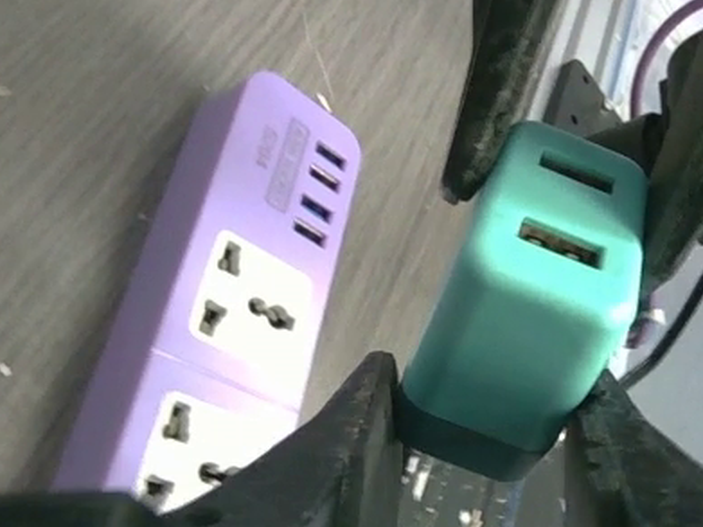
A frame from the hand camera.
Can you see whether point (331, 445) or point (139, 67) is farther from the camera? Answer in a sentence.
Checking point (331, 445) against point (139, 67), the farther from the camera turns out to be point (139, 67).
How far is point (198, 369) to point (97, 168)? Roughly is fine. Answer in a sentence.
A string stretched from point (198, 369) to point (97, 168) would measure 73 mm.
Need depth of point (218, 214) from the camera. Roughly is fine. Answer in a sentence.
Measured from the camera, point (218, 214) is 234 mm away.
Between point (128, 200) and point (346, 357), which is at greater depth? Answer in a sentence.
Depth comparison of point (128, 200) and point (346, 357): the farther is point (346, 357).
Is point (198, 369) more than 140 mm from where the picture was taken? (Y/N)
Y
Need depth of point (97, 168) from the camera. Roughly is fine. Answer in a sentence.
The estimated depth of point (97, 168) from the camera is 248 mm.
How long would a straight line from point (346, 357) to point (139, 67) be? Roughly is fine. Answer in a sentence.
The estimated distance from point (139, 67) to point (346, 357) is 121 mm.
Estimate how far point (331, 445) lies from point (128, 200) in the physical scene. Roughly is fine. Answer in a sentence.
The straight-line distance between point (128, 200) and point (331, 445) is 176 mm.
